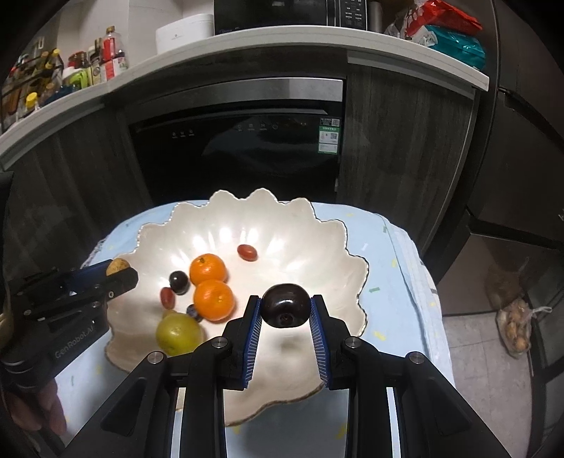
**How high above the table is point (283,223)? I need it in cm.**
3.2 cm

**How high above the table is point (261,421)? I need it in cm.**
0.0 cm

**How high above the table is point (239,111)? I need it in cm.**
13.3 cm

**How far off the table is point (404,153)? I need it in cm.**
5.8 cm

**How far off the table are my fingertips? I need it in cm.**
10.2 cm

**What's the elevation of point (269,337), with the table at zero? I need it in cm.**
0.0 cm

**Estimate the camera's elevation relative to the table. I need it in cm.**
22.0 cm

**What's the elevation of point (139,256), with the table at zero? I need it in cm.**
4.6 cm

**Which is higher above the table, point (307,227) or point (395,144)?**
point (395,144)

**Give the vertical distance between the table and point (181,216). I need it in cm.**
4.8 cm

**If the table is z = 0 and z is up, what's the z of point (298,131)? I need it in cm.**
8.2 cm

